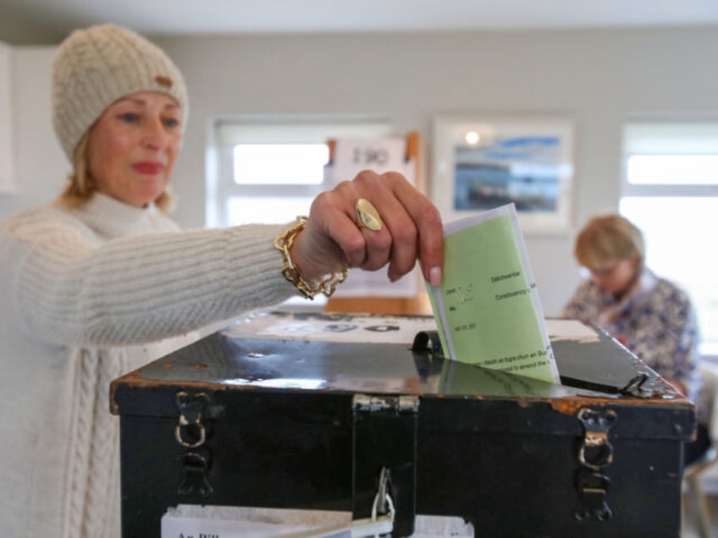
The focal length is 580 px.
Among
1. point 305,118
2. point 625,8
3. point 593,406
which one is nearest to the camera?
point 593,406

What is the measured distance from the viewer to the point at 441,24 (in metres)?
2.74

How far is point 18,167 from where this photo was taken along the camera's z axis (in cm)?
271

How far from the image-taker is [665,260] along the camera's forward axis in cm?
302

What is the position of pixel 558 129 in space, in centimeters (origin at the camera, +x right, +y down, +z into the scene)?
(98, -68, 283)

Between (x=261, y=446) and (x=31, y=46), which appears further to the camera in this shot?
(x=31, y=46)

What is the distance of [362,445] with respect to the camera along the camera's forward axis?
414 millimetres

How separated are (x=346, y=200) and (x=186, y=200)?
109 inches

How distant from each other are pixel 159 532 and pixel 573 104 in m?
2.86

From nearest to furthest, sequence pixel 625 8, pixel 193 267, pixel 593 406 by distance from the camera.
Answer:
pixel 593 406 < pixel 193 267 < pixel 625 8

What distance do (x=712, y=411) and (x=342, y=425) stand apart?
2011mm

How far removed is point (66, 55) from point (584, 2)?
225 cm

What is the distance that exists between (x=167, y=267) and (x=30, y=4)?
8.80ft

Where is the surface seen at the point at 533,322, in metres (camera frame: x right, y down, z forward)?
(0.13, 0.04, 0.45)

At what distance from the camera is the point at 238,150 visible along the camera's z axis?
10.3 feet

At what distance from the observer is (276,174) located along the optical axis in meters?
3.15

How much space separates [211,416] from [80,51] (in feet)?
2.29

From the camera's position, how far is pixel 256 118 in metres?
3.05

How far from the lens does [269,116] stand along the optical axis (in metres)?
3.03

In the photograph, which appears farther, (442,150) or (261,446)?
(442,150)

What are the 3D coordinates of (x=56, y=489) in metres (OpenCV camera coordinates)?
(-0.38, 0.28, 0.72)

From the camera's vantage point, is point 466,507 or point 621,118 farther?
point 621,118

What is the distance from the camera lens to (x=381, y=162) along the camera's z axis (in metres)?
2.64
